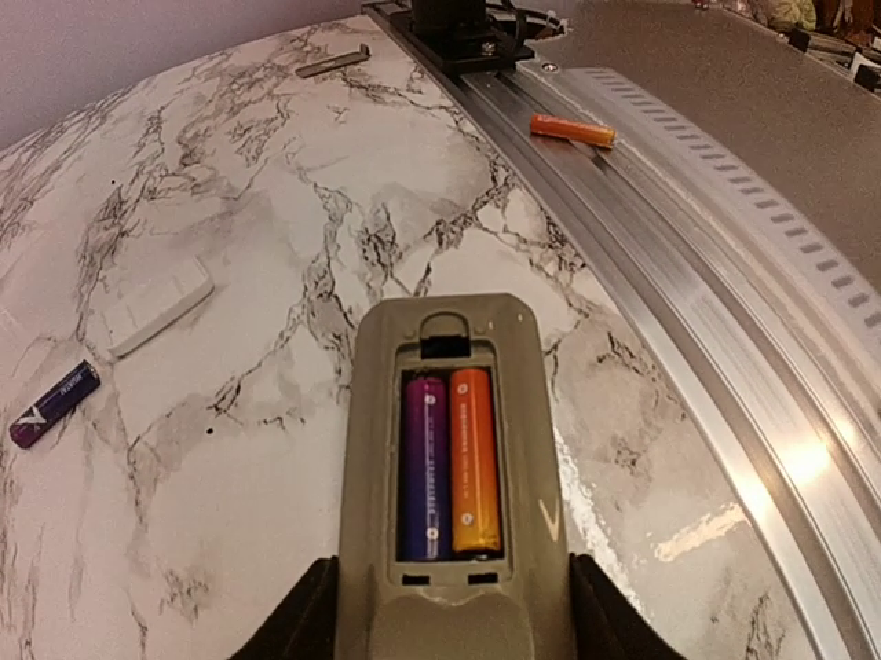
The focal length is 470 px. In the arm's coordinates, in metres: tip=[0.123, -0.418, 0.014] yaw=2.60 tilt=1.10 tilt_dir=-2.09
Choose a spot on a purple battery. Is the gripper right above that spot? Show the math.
Purple battery: at (427, 532)
Where the gripper would land: (453, 581)
Error right in the image ~ -0.005 m
Error up in the image ~ 0.009 m
Image right, in the arm's axes = (cos(yaw), sin(yaw)) = (cos(2.60), sin(2.60)) = (-0.857, 0.516)
Image up, in the arm's axes = (-sin(yaw), cos(yaw)) = (-0.516, -0.857)
Move = error right * image right + error up * image up = -0.005 * (-0.857, 0.516) + 0.009 * (-0.516, -0.857) = (0.000, -0.010) m
Goal = tip + move = (0.123, -0.418) + (0.000, -0.010) = (0.123, -0.428) m
Distance to move = sqrt(0.000**2 + (-0.010)**2) = 0.010 m
Lined up (within 0.02 m)? 0.010 < 0.02, so yes
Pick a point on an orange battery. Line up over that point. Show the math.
Orange battery: at (475, 477)
Where the gripper would land: (453, 581)
Error right in the image ~ 0.005 m
Error up in the image ~ 0.019 m
Image right, in the arm's axes = (cos(yaw), sin(yaw)) = (cos(2.60), sin(2.60)) = (-0.857, 0.516)
Image up, in the arm's axes = (-sin(yaw), cos(yaw)) = (-0.516, -0.857)
Move = error right * image right + error up * image up = 0.005 * (-0.857, 0.516) + 0.019 * (-0.516, -0.857) = (-0.014, -0.014) m
Goal = tip + move = (0.123, -0.418) + (-0.014, -0.014) = (0.109, -0.432) m
Distance to move = sqrt((-0.014)**2 + (-0.014)**2) = 0.01980 m
Lined up before moving (within 0.02 m)? 0.01980 < 0.02, so yes
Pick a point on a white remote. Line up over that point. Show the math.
White remote: at (160, 301)
Where the gripper would land: (453, 581)
Error right in the image ~ -0.115 m
Error up in the image ~ 0.096 m
Image right, in the arm's axes = (cos(yaw), sin(yaw)) = (cos(2.60), sin(2.60)) = (-0.857, 0.516)
Image up, in the arm's axes = (-sin(yaw), cos(yaw)) = (-0.516, -0.857)
Move = error right * image right + error up * image up = -0.115 * (-0.857, 0.516) + 0.096 * (-0.516, -0.857) = (0.049, -0.142) m
Goal = tip + move = (0.123, -0.418) + (0.049, -0.142) = (0.172, -0.560) m
Distance to move = sqrt(0.049**2 + (-0.142)**2) = 0.150 m
Lined up before moving (within 0.02 m)? 0.150 >= 0.02, so no
